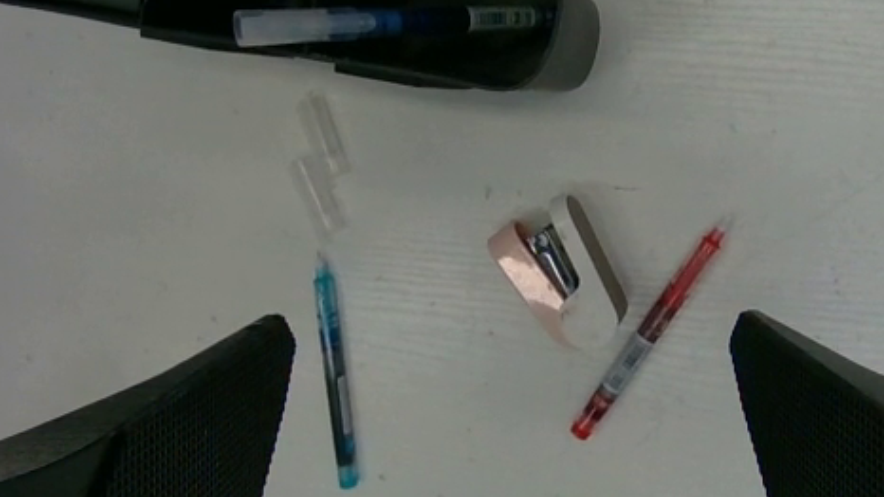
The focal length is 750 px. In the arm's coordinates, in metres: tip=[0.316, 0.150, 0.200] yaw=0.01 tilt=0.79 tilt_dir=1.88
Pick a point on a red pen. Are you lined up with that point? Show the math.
Red pen: pixel (628, 361)
Where the gripper would land if lowered straight down: (637, 208)
Error right in the picture ≈ -0.002 m
Error up in the picture ≈ -0.068 m
Picture right, in the arm's axes = (cos(yaw), sin(yaw)) = (cos(0.01), sin(0.01)) = (1.000, 0.010)
Picture up, in the arm's axes = (-sin(yaw), cos(yaw)) = (-0.010, 1.000)
Move = error right × picture right + error up × picture up = -0.002 × (1.000, 0.010) + (-0.068) × (-0.010, 1.000) = (-0.001, -0.068) m
Goal = tip + move = (0.316, 0.150) + (-0.001, -0.068) = (0.315, 0.082) m
Length of the move = √((-0.001)² + (-0.068)²) = 0.068 m
Lined up (within 0.02 m)? 0.068 ≥ 0.02, so no
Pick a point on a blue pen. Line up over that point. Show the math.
Blue pen: pixel (325, 283)
Where the gripper would land if lowered straight down: (637, 208)
Error right in the picture ≈ -0.154 m
Error up in the picture ≈ -0.043 m
Picture right, in the arm's axes = (cos(yaw), sin(yaw)) = (cos(0.01), sin(0.01)) = (1.000, 0.010)
Picture up, in the arm's axes = (-sin(yaw), cos(yaw)) = (-0.010, 1.000)
Move = error right × picture right + error up × picture up = -0.154 × (1.000, 0.010) + (-0.043) × (-0.010, 1.000) = (-0.154, -0.045) m
Goal = tip + move = (0.316, 0.150) + (-0.154, -0.045) = (0.162, 0.105) m
Length of the move = √((-0.154)² + (-0.045)²) = 0.160 m
Already lined up (within 0.02 m)? 0.160 ≥ 0.02, so no
